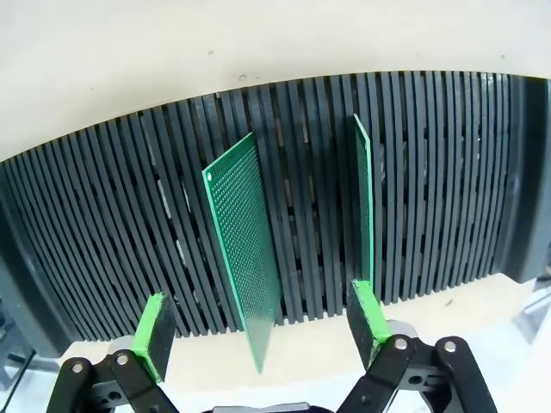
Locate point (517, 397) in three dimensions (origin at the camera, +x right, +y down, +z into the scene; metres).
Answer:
(0.516, 0.393, 0.434)

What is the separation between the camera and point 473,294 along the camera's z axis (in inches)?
10.87

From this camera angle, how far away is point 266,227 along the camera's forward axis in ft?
0.653

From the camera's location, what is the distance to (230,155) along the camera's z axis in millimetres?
140

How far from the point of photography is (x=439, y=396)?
8.3 centimetres

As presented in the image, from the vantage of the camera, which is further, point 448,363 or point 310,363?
point 310,363

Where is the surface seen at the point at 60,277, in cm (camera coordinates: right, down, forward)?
(-17.7, 5.3, 21.0)

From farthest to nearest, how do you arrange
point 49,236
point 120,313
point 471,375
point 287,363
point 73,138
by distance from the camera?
point 287,363
point 120,313
point 49,236
point 73,138
point 471,375

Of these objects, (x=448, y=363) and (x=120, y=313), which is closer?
(x=448, y=363)

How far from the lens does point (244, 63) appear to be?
0.180 m

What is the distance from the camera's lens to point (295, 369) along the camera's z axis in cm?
29.4

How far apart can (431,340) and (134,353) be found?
0.316m

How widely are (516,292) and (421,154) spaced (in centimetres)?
25.3

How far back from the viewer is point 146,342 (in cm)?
9.7

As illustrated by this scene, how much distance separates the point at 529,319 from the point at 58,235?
0.771 meters

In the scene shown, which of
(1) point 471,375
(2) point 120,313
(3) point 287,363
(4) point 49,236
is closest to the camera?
(1) point 471,375

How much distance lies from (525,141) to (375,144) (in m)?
0.131

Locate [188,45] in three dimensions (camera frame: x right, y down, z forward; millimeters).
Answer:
(-56, -106, 173)

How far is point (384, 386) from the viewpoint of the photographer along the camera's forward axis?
0.245 feet

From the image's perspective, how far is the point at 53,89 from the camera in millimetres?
173

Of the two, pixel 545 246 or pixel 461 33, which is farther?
pixel 545 246

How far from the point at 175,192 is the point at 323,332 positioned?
184 mm

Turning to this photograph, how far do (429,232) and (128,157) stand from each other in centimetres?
21.5
